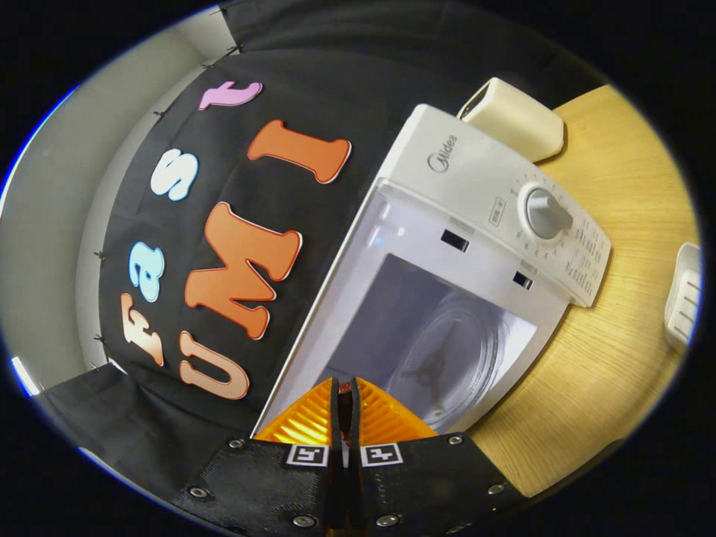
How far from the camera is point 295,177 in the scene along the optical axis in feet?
1.798

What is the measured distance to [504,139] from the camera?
27.6 cm

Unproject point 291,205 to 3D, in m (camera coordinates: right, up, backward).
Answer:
(-0.161, 0.178, -0.555)

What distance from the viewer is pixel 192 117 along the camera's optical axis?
0.530 m

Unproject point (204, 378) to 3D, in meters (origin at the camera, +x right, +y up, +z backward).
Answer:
(-0.528, -0.435, -0.621)

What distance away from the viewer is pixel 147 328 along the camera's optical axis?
2.015ft

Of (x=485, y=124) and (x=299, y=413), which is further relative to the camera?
(x=485, y=124)

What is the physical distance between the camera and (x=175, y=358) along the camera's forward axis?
61.8cm

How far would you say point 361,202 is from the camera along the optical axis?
0.551 m

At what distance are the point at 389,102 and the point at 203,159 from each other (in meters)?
0.583

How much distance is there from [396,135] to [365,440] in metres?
0.667

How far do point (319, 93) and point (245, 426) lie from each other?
1.274 metres

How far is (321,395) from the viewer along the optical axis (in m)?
0.115

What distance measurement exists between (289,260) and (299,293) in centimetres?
9.7

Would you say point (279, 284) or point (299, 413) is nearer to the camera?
point (299, 413)

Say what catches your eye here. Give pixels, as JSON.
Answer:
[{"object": "glass turntable", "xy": [459, 358]}, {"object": "white microwave", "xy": [482, 179]}, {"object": "cream box", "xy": [515, 119]}]

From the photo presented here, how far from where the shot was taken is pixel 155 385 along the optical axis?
0.573 m

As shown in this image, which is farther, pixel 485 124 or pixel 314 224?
pixel 314 224
